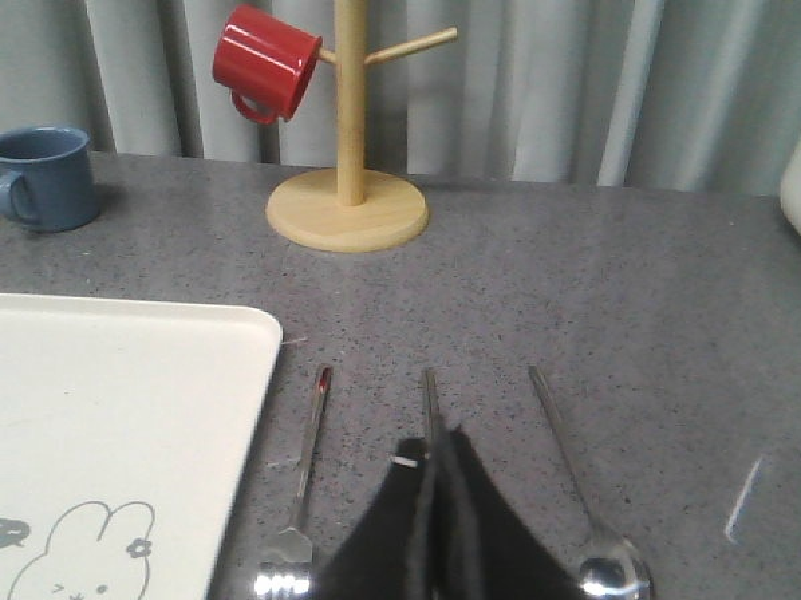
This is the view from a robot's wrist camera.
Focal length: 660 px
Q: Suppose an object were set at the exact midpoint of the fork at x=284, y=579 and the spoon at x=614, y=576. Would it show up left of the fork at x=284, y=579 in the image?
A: no
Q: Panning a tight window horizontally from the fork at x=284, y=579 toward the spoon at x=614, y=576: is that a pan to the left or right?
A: right
